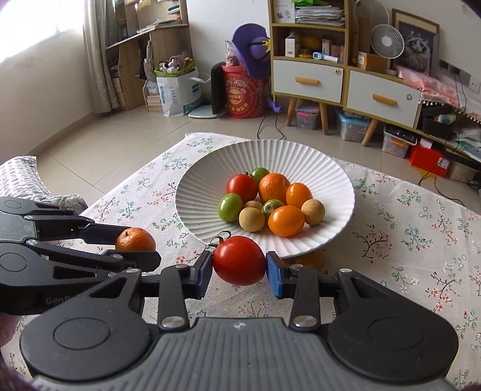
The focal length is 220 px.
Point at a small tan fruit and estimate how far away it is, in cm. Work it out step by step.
Position in the image: (313, 209)
Edge pixels: (309, 199), (318, 223)
Size in pixels = sqrt((318 - 309)^2 + (223 - 199)^2) = 26 px
Physical size: about 2.5 cm
Distance from the camera = focal length * physical size / size in pixels = 220 * 2.5 / 26 = 21.2 cm
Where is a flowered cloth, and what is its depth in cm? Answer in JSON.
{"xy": [413, 241], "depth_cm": 21.9}
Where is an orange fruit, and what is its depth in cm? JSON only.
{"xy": [136, 239], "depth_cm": 16.7}
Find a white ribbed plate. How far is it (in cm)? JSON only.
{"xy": [201, 188], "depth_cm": 28.0}
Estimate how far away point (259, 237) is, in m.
0.223
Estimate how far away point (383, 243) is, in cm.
22.3
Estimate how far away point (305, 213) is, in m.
0.212
